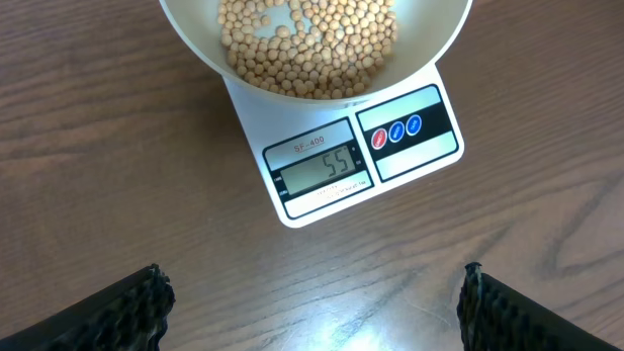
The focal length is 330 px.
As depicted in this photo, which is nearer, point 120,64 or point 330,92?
point 330,92

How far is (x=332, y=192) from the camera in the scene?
0.798 ft

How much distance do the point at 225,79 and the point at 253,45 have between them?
4.4 cm

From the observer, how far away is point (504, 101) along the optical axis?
27.6 cm

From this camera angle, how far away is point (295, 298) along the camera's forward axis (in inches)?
9.94

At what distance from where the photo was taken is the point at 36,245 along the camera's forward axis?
0.243m

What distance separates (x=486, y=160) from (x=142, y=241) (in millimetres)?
282

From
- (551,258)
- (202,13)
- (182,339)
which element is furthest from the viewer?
(551,258)

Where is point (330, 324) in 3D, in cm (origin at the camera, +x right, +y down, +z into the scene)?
(1.4, 11.5, 25.2)

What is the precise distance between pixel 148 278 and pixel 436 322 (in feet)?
0.774

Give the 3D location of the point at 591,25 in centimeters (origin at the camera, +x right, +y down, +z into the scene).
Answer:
(25.1, -13.5, 28.7)

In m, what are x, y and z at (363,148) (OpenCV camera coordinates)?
(0.039, -0.020, 0.246)

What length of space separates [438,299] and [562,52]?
24.3 cm

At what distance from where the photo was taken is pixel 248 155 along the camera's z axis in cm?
25.8

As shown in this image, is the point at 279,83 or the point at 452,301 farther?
the point at 452,301

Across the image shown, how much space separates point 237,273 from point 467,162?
20.6cm

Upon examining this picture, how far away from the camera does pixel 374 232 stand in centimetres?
26.0

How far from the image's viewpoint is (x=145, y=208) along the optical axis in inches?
9.85

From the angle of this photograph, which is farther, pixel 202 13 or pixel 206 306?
pixel 206 306

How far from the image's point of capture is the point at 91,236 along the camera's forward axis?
0.808 ft

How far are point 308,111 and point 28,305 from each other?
0.248m

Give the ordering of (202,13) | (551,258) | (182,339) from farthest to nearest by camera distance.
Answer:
(551,258) → (182,339) → (202,13)

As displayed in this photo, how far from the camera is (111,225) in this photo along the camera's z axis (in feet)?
0.813
